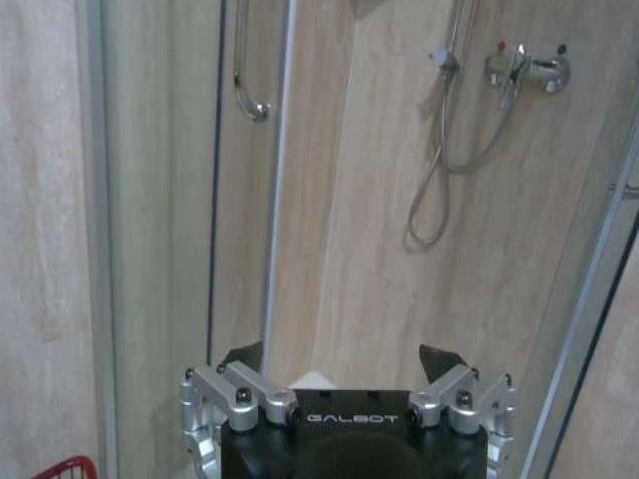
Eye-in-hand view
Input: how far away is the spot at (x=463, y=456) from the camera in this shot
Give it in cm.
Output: 11.4 cm
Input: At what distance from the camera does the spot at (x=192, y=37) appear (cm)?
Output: 72.2 cm
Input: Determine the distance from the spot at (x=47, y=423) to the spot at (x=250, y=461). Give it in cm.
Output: 84.5 cm
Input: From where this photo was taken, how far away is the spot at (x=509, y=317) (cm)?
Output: 98.3 cm
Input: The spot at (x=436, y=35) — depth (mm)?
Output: 1041 mm
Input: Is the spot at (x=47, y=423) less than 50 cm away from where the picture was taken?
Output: no
